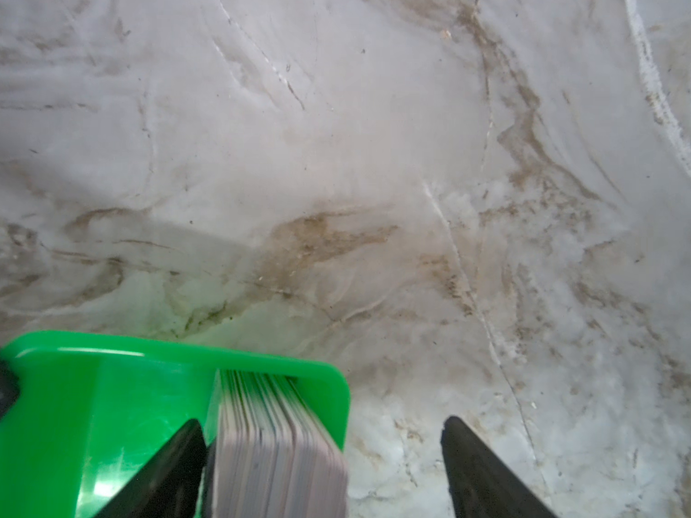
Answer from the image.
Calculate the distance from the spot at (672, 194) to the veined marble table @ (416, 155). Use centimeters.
14.2 centimeters

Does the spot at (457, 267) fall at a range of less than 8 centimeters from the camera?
No

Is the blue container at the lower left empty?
The container is green, and it isn't empty.

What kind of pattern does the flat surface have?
It has a marble-like pattern with brown patches and thin pale veins.

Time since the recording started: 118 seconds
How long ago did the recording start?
The recording started 118 seconds ago.

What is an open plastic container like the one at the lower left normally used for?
It is normally used for holding or storing things.

